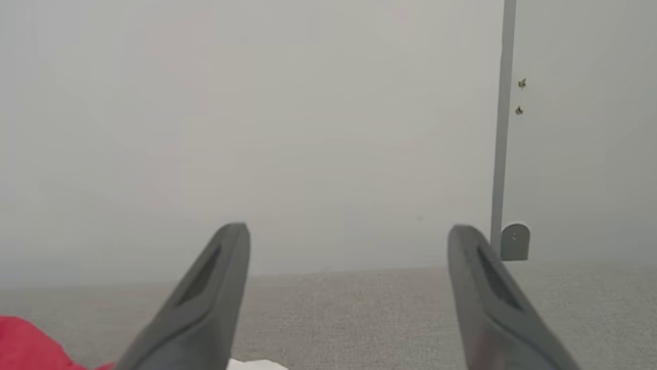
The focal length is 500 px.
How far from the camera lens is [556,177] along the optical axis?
2.388 ft

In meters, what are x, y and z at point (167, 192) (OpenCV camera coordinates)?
(-0.212, 0.010, 0.674)

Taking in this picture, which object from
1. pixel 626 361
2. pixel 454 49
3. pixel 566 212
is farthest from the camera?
pixel 566 212

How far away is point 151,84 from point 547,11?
496 mm

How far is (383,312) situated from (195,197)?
32.8 cm

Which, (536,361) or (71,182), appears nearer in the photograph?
(536,361)

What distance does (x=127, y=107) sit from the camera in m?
0.620

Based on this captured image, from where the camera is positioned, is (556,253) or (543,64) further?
(556,253)

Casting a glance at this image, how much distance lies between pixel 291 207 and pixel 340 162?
0.094 meters

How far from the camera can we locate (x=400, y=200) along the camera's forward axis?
68.3cm

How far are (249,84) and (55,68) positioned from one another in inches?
8.97

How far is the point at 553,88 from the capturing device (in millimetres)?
665

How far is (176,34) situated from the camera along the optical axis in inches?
22.67

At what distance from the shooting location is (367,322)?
1.462 feet

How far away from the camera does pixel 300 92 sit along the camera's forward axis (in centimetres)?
61.2

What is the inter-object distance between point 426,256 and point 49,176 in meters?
0.516

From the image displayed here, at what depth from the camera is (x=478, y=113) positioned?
62.5cm

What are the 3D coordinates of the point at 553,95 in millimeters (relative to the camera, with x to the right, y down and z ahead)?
(304, -121, 671)

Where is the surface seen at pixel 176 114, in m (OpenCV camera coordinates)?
(-0.188, -0.086, 0.625)

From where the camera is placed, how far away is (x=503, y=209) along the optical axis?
0.754 meters

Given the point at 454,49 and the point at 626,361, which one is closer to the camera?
the point at 626,361

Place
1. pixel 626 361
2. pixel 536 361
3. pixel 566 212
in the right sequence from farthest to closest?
pixel 566 212
pixel 626 361
pixel 536 361

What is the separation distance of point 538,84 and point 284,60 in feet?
1.121
